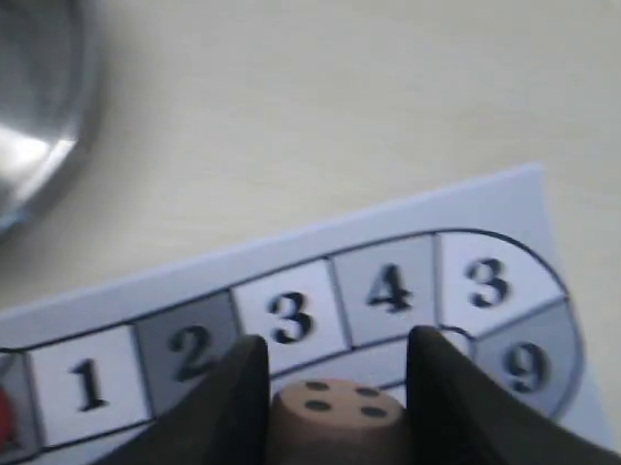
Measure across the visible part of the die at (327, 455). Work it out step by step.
Physical size ~ 2.7 cm
Opposite edges: (267, 455), (411, 455)
Size in pixels = 411 - 267 = 144 px
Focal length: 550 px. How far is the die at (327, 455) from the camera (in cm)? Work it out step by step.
Depth = focal length * physical size / size in pixels = 550 * 2.7 / 144 = 10.3 cm
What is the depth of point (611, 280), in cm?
25.1
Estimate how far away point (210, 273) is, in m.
0.252
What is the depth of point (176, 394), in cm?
24.5
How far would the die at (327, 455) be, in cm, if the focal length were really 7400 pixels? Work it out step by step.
Depth = focal length * physical size / size in pixels = 7400 * 2.7 / 144 = 138.8 cm
